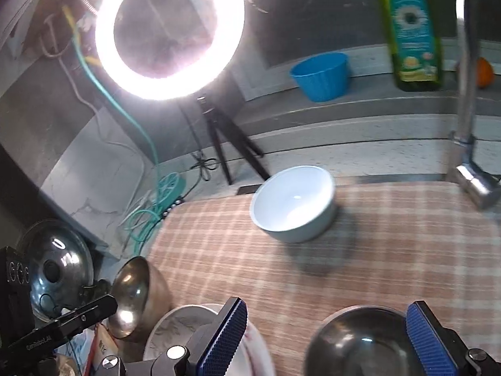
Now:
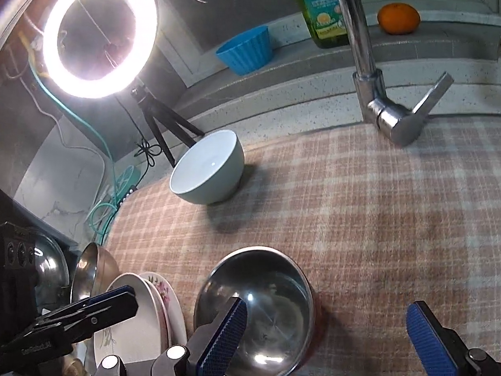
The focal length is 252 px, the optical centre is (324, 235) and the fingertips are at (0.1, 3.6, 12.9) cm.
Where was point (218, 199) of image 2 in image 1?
[305, 239]
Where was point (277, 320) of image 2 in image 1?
[377, 367]
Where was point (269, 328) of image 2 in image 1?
[370, 374]
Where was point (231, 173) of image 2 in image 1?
[326, 217]
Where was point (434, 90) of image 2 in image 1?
out of view
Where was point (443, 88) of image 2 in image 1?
out of view
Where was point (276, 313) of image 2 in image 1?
[375, 361]
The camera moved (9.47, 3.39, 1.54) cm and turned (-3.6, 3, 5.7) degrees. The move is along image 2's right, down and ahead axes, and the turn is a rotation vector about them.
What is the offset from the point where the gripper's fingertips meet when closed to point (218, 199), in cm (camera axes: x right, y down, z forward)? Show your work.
In image 1: (305, 239)
Lens distortion: too large to triangulate
Estimated depth ≈ 29.4 cm
Right of the camera ≈ -13.2 cm
Down from the camera ≈ -4.5 cm
From the fingertips = (right, down, depth) - fingertips = (-13.2, -4.5, 29.4) - (0.1, 3.6, 12.9) = (-13.3, -8.1, 16.5) cm
If I closed now, would that point be between the fingertips? no
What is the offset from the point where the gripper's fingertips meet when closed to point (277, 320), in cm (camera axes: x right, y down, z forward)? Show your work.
In image 1: (377, 367)
Lens distortion: too large to triangulate
Estimated depth ≈ 21.1 cm
Right of the camera ≈ -4.1 cm
Down from the camera ≈ 7.4 cm
From the fingertips = (right, down, depth) - fingertips = (-4.1, 7.4, 21.1) - (0.1, 3.6, 12.9) = (-4.2, 3.8, 8.2) cm
If I closed now, would that point be between the fingertips? no
